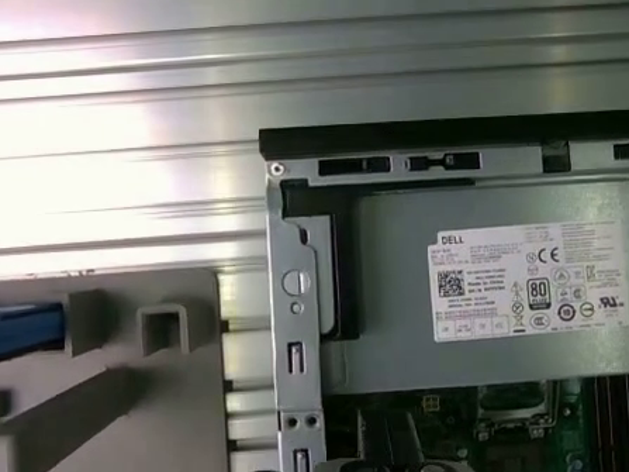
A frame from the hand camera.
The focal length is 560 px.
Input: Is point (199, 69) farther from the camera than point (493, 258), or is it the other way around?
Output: My answer is point (199, 69).
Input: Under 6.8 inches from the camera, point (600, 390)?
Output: No.
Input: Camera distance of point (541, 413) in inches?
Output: The camera is 13.5 inches from point (541, 413).
